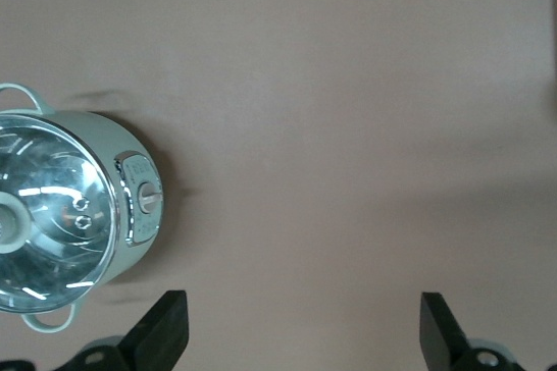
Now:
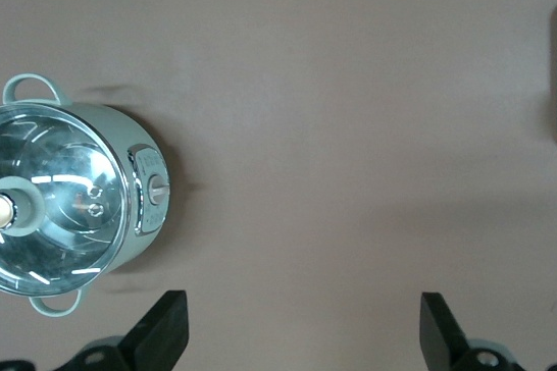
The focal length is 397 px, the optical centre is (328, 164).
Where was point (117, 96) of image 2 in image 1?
[105, 102]
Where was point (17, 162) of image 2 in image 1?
[5, 175]
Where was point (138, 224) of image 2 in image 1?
[129, 234]
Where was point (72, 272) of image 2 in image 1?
[66, 286]
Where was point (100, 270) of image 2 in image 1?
[92, 283]
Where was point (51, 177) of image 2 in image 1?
[39, 189]
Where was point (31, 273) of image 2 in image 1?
[24, 289]
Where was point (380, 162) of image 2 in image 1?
[379, 158]
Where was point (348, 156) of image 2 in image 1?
[345, 153]
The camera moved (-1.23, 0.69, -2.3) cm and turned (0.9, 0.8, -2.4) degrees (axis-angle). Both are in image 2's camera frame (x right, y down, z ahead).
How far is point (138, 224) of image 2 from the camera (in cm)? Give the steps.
Same point in image 1: (129, 234)
Lens distortion: small
With the camera's turn undone = (129, 234) rotated by (-0.9, -0.8, 2.4) degrees = (119, 232)
Disparity in x = 119 - 138 = -19 px
Pixels from centre = 119 - 328 = -209 px
Depth = (focal length × move right - pixels from centre × move ahead) / disparity = (397 × (-1.23) - (-209) × (-2.3)) / (-19) = (-488.31 - 480.7) / (-19) = -969.01 / (-19) = 51.0 cm
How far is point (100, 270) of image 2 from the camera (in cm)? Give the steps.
Same point in image 1: (92, 283)
Lens distortion: small
With the camera's turn undone = (92, 283) rotated by (-0.9, -0.8, 2.4) degrees = (78, 281)
Disparity in x = 78 - 100 = -22 px
Pixels from centre = 78 - 328 = -250 px
Depth = (focal length × move right - pixels from centre × move ahead) / disparity = (397 × (-1.23) - (-250) × (-2.3)) / (-22) = (-488.31 - 575) / (-22) = -1063.31 / (-22) = 48.3 cm
